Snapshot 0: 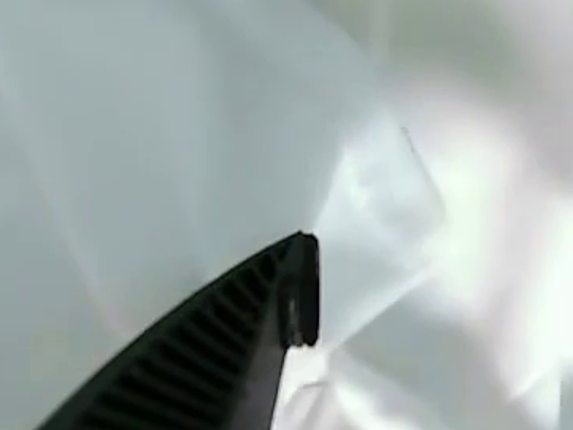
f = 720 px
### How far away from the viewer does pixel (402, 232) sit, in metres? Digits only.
0.15

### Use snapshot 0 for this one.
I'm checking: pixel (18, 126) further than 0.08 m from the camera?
yes

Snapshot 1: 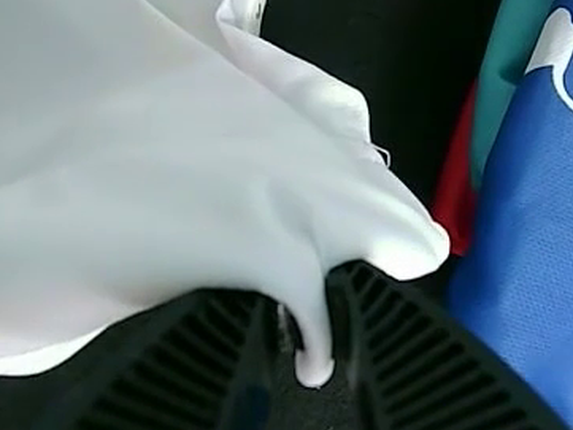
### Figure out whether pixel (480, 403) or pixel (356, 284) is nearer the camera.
pixel (480, 403)

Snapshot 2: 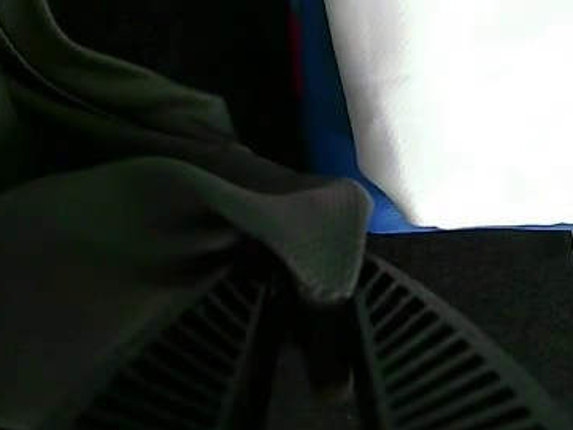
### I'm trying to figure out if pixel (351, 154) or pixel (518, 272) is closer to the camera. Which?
pixel (351, 154)

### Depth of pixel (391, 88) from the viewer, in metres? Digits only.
0.20

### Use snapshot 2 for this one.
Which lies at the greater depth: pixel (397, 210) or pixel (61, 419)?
pixel (397, 210)

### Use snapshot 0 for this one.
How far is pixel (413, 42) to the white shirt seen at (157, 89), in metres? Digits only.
0.06

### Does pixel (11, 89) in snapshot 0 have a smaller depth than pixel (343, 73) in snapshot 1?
yes

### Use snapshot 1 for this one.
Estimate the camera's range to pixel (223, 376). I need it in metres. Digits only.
0.10

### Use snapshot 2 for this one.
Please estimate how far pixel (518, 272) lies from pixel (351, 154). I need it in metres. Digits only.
0.09

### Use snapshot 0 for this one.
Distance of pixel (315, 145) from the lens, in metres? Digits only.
0.15

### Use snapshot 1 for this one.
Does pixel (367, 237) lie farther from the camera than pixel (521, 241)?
no

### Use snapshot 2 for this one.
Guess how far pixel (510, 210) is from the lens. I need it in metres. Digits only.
0.20

